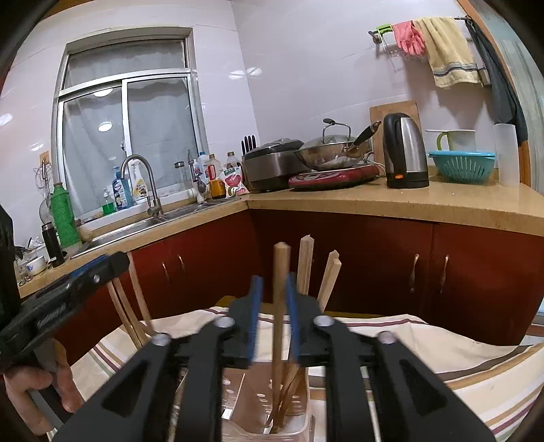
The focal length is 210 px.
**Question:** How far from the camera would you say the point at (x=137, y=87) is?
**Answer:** Approx. 105.7 cm.

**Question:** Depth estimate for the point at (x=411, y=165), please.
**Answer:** Approx. 48.3 cm.

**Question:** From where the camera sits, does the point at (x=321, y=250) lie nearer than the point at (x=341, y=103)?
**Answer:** Yes.

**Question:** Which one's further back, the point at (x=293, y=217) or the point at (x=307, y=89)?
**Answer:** The point at (x=307, y=89).

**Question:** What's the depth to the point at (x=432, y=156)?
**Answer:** Approx. 52.4 cm.

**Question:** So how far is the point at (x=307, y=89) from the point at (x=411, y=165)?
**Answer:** Approx. 92.1 cm.

